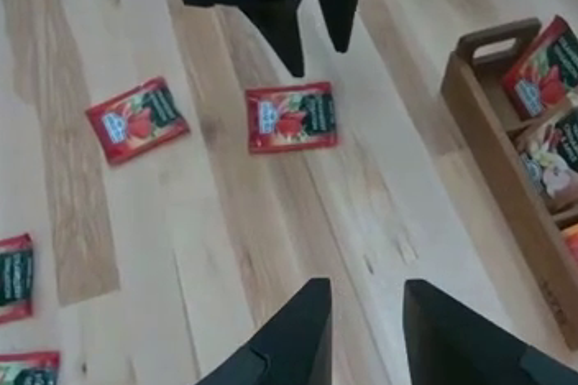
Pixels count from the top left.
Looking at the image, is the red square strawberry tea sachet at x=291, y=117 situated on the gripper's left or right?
For the red square strawberry tea sachet at x=291, y=117, it's left.

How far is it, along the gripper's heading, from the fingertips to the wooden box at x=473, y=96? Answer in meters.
0.32 metres from the fingertips.

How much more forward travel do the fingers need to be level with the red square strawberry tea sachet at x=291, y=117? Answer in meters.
Approx. 0.36 metres.

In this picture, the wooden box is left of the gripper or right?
Right, no doubt.

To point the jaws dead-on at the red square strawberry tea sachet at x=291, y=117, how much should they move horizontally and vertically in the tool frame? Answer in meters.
Aligning the claw with the red square strawberry tea sachet at x=291, y=117 in the gripper's frame takes 0.03 metres to the left and 0.04 metres down.

